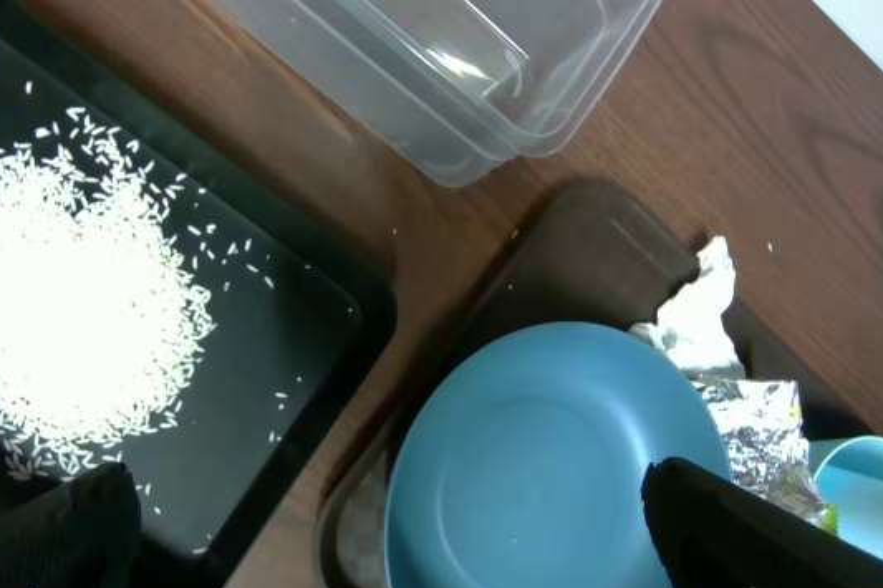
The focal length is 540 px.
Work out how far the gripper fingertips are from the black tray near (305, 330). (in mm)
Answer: 201 millimeters
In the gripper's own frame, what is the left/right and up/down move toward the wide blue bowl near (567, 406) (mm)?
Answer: 108 millimeters right and 128 millimeters down
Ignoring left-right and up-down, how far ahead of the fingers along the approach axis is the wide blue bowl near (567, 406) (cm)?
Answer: 19.2 centimeters
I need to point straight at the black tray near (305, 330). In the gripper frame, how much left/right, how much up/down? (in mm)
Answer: 44 millimeters left and 71 millimeters down
